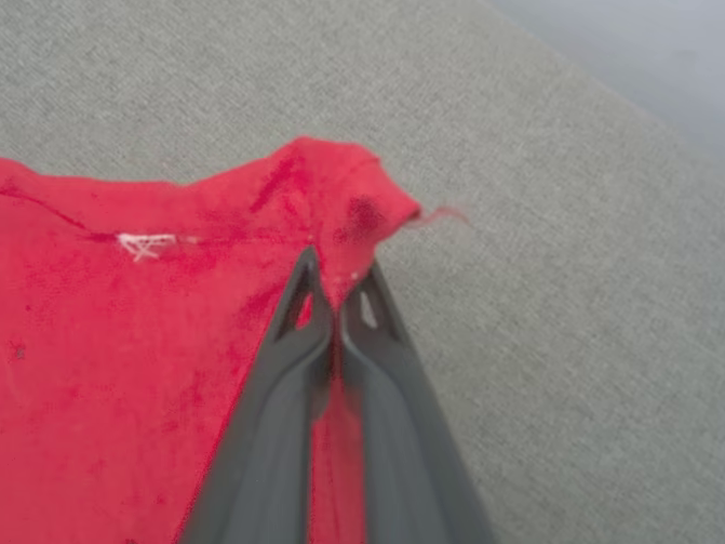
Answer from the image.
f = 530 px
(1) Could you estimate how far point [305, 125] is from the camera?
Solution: ~10 inches
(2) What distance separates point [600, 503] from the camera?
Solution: ~8 inches
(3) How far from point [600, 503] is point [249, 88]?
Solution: ~9 inches
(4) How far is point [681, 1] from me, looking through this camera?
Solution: ~15 inches
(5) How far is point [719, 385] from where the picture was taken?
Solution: ~9 inches
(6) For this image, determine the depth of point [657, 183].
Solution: ~11 inches
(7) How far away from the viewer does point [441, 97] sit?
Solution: ~10 inches
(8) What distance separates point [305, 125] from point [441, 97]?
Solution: ~3 inches
